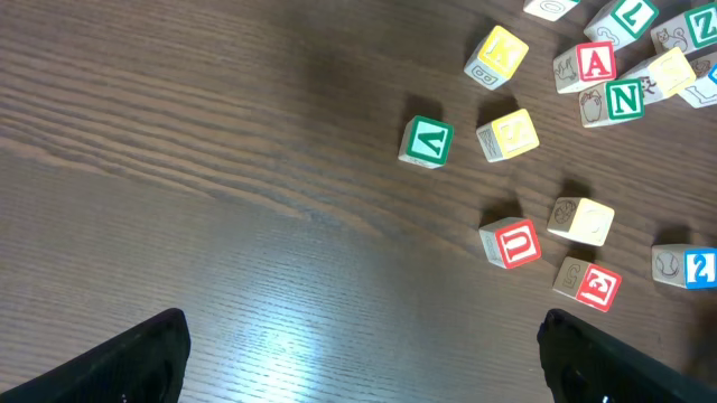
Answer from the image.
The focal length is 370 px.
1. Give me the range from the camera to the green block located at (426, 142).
26 centimeters
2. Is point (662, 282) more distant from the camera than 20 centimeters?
yes
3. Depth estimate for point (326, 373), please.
29 centimeters
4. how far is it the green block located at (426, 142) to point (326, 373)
20 centimeters
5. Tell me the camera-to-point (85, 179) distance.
28 centimeters
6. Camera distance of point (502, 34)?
27 centimeters
